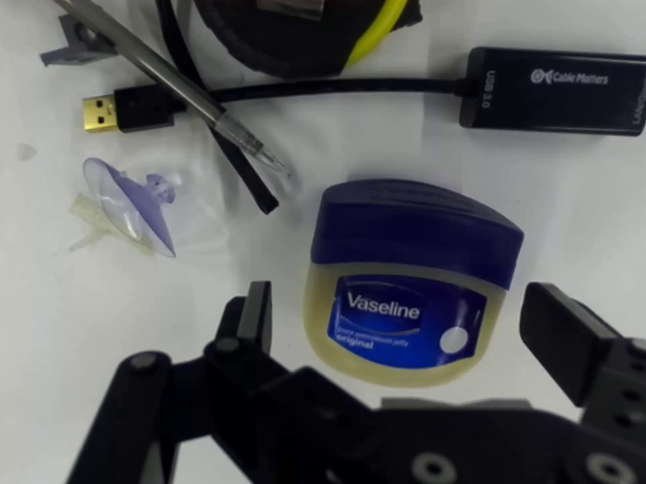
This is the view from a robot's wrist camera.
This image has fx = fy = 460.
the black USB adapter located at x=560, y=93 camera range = 6.4 inches
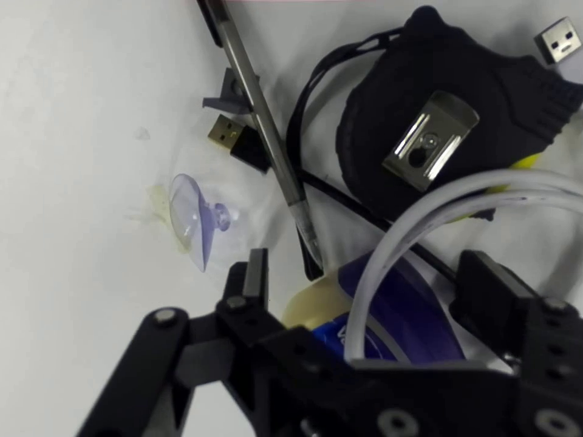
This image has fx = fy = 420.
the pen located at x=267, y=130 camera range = 6.9 inches
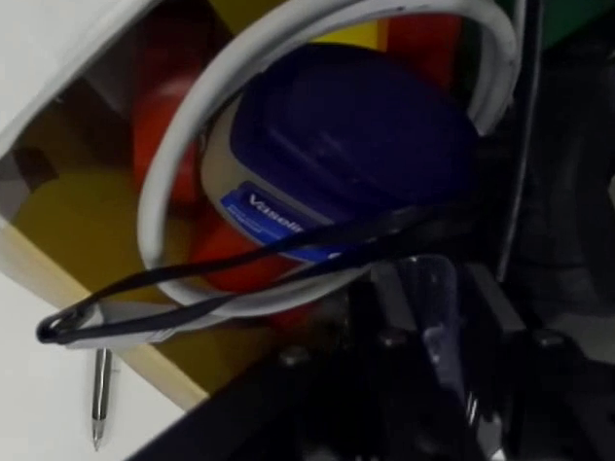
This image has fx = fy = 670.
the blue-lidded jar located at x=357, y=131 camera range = 6.4 inches
